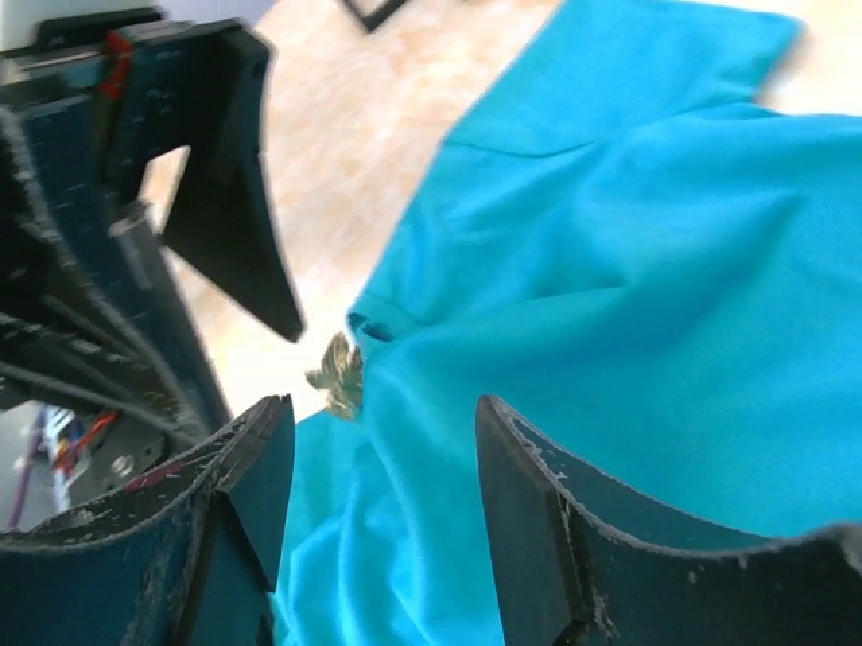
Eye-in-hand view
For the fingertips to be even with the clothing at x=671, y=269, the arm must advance 106 mm.
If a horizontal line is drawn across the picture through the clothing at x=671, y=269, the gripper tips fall below it.
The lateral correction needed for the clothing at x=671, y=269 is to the right.
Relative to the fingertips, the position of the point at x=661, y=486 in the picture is lower.
